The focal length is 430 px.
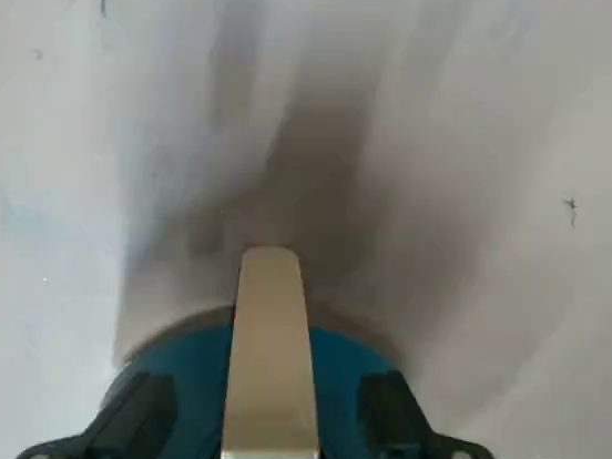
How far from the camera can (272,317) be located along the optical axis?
0.593ft

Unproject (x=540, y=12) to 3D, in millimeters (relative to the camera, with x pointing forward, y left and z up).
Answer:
(194, -103, 95)

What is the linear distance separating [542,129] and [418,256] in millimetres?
94

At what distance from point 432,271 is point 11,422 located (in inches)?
12.52

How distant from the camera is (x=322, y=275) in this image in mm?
259

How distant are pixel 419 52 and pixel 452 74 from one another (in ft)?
0.066

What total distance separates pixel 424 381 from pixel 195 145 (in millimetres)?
243

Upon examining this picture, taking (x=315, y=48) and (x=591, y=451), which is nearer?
(x=315, y=48)

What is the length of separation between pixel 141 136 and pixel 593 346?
344 millimetres

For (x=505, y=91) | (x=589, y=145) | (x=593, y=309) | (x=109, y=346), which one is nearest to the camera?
(x=505, y=91)

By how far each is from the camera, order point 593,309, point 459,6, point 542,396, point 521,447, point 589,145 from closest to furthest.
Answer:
point 459,6
point 589,145
point 593,309
point 542,396
point 521,447

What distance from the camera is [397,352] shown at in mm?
304

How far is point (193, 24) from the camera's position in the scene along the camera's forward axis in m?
0.181

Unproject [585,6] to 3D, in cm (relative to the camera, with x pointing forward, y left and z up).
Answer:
(19.5, -12.3, 9.8)

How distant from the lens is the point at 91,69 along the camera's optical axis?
186 millimetres

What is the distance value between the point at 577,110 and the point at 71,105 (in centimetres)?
24.5

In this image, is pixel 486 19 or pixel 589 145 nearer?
pixel 486 19

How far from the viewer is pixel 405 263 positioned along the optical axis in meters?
0.261

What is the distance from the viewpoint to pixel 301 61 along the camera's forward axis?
0.194 metres

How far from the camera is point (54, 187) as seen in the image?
212 millimetres

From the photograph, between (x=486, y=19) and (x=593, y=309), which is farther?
(x=593, y=309)

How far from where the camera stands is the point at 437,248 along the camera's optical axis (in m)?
0.258

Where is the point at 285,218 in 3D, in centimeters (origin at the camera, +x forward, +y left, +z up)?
(23.6, 1.1, 0.6)
